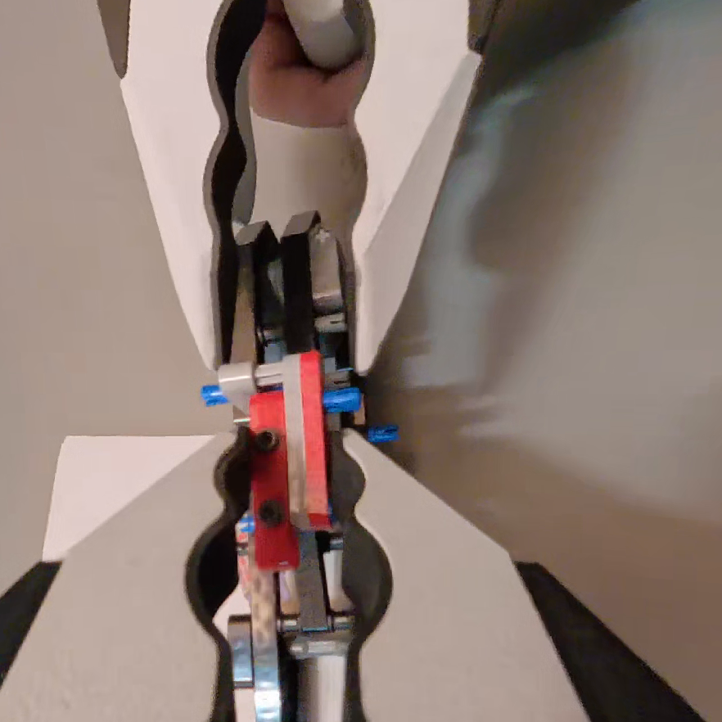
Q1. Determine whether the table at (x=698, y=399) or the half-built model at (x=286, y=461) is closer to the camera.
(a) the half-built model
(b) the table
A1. (a)

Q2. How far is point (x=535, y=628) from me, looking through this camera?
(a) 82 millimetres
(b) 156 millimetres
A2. (a)

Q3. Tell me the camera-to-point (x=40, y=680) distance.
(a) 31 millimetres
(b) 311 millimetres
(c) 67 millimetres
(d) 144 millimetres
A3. (c)

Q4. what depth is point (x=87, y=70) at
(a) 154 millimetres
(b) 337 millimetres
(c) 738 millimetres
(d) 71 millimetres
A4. (b)

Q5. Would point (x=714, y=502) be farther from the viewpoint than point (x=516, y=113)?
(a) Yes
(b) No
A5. (b)

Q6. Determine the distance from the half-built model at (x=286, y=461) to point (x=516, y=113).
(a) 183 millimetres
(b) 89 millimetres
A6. (a)

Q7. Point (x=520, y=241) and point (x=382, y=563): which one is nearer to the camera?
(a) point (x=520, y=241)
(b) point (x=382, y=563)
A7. (b)

